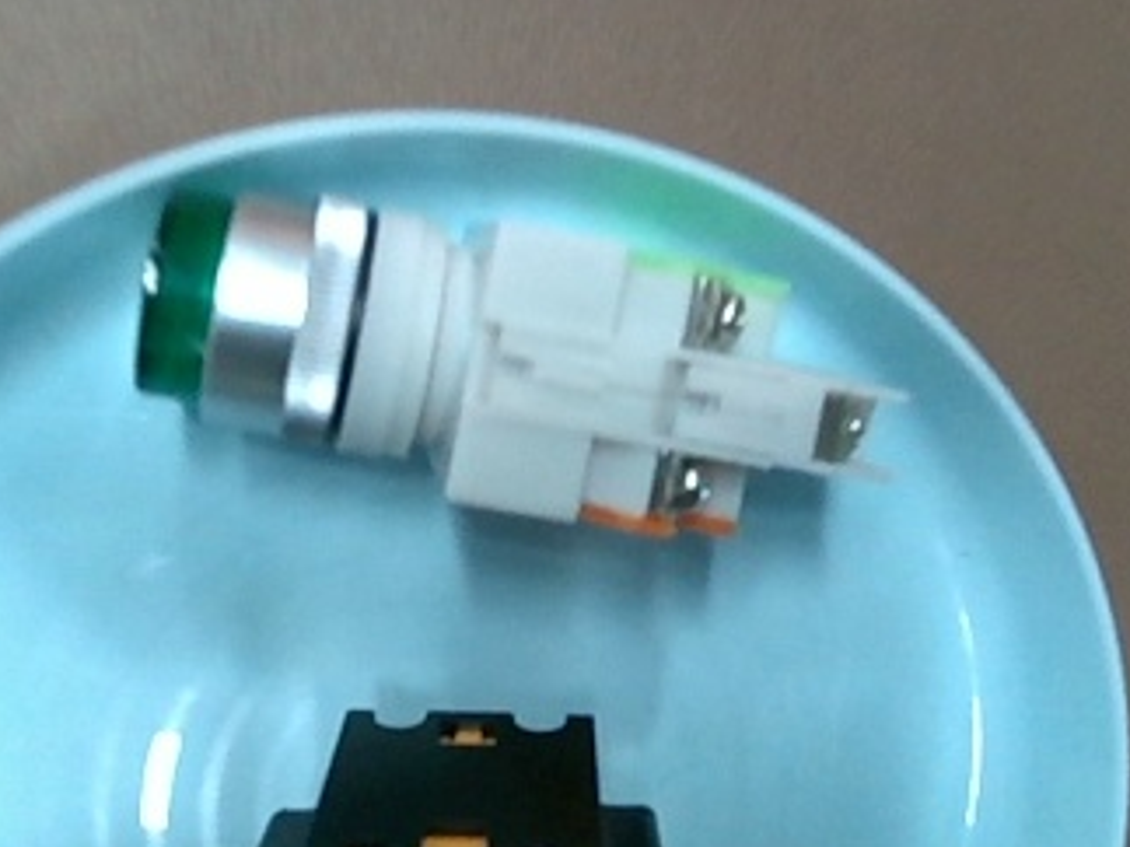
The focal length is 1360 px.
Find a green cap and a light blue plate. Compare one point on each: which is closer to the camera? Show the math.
Green cap: at (194, 229), depth ≈ 14.6 cm
Light blue plate: at (15, 638), depth ≈ 17.0 cm
Comparison: 14.6 < 17.0
Closer to the camera: green cap
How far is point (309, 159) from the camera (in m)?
0.153
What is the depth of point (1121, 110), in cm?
18.9
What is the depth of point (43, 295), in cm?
15.9
